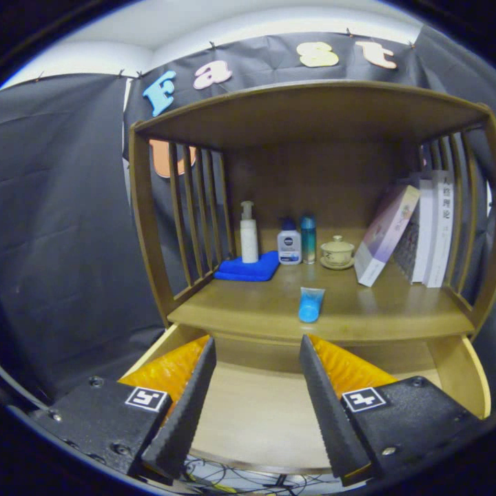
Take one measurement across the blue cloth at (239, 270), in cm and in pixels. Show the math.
Actual size ~ 16.5 cm
Endpoints: (214, 276), (279, 263)
Size in pixels = sqrt((279 - 214)**2 + (276 - 263)**2) = 66 px
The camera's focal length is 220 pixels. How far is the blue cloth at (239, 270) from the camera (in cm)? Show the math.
Distance from the camera = focal length * actual size / size in pixels = 220 * 16.5 / 66 = 55.0 cm
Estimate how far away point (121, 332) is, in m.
0.988
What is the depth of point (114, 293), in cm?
96.2
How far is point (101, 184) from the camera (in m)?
0.854
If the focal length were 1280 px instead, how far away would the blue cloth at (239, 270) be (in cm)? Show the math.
Distance from the camera = focal length * actual size / size in pixels = 1280 * 16.5 / 66 = 320.0 cm
